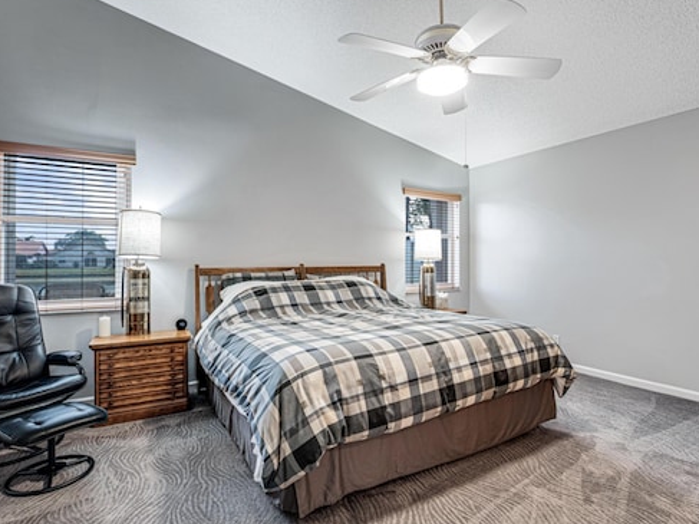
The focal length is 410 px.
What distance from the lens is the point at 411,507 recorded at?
2047mm

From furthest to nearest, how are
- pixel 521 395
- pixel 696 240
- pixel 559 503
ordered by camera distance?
pixel 696 240 > pixel 521 395 > pixel 559 503

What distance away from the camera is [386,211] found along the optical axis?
5057mm

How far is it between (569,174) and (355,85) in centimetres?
254

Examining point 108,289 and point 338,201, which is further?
point 338,201

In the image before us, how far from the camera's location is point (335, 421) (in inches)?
76.2

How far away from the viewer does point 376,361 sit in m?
2.18

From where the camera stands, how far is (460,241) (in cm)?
567

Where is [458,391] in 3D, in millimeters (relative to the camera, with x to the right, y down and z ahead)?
(647, 762, 2379)

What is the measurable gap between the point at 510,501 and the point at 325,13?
345 centimetres

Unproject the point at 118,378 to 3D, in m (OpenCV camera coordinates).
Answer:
(-1.74, 0.88, 3.15)

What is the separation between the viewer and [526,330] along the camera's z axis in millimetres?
2829

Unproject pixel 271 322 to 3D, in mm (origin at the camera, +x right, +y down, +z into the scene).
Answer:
(-601, 472, 3209)

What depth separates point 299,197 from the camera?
14.6 feet

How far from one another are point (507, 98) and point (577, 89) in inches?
23.6

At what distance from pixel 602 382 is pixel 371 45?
12.9 feet

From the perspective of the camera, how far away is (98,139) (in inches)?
138

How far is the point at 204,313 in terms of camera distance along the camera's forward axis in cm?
391

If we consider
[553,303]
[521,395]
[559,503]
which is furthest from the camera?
[553,303]

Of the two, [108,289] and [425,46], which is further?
[108,289]

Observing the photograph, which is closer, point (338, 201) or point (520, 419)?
point (520, 419)

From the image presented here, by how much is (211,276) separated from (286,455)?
247 cm

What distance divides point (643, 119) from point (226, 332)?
13.8 feet
